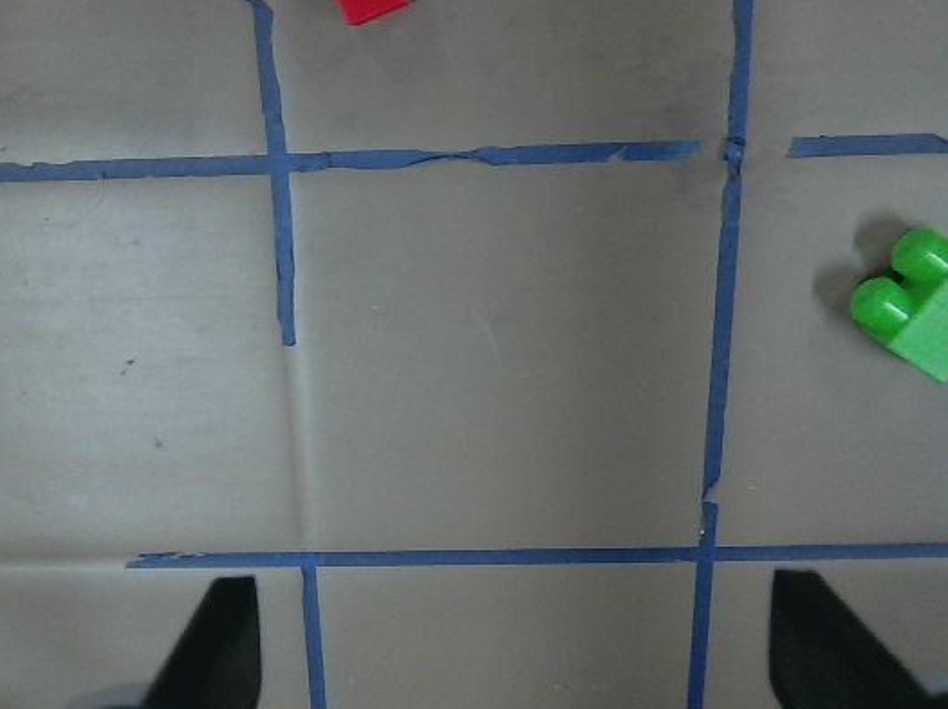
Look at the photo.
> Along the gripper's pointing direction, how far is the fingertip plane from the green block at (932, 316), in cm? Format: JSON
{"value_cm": 27}
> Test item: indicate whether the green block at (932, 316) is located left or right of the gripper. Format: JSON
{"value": "right"}
